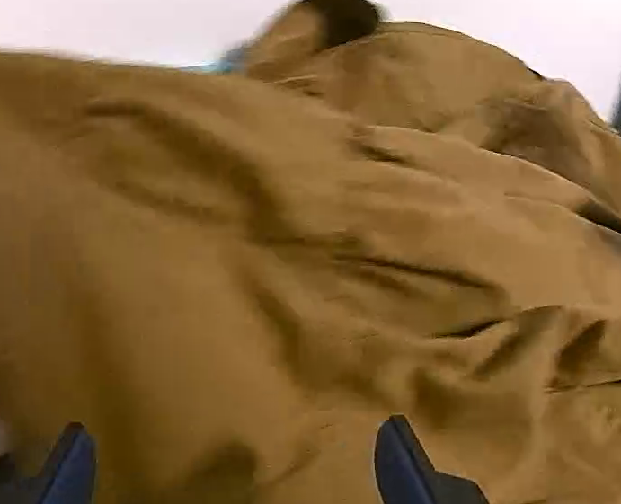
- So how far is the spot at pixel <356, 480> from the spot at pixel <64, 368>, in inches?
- I'd say 4.4in.
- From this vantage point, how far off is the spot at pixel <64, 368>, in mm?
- Approximately 180mm.
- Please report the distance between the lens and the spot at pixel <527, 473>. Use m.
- Approximately 0.204m.
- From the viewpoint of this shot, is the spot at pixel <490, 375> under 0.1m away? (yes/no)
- no
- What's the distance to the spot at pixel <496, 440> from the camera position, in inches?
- It's 8.4in away.
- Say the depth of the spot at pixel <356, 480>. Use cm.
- Estimated at 18.6cm.
